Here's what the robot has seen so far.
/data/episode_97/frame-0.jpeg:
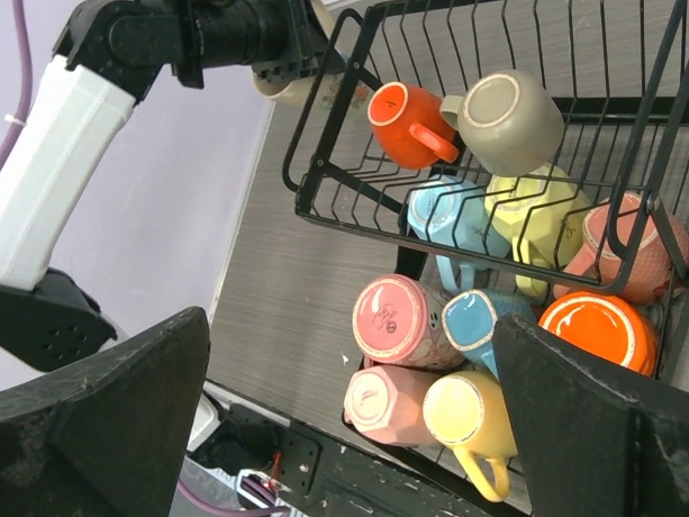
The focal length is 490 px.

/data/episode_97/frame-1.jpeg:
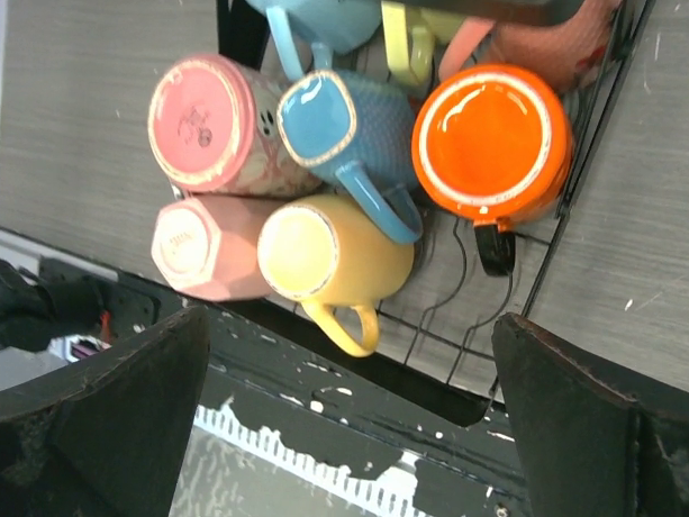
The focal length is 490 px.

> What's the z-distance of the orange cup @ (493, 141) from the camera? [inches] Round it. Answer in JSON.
{"result_in": 10}
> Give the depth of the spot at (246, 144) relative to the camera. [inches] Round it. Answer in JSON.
{"result_in": 12}
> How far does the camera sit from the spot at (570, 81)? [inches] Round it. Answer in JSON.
{"result_in": 11}
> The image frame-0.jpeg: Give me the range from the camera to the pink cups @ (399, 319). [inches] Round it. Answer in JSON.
{"result_in": 18}
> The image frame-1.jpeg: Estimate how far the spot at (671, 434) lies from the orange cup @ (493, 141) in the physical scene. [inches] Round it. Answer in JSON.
{"result_in": 8}
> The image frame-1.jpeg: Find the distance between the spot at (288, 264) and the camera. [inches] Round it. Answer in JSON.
{"result_in": 12}
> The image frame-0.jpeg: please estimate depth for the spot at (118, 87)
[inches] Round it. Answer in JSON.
{"result_in": 15}
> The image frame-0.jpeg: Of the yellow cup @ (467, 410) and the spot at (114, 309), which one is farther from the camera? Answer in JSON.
{"result": "spot at (114, 309)"}
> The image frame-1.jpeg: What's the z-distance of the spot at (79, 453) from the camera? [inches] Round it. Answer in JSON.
{"result_in": 3}
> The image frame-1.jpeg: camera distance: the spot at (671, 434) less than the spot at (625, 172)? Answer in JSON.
{"result": true}
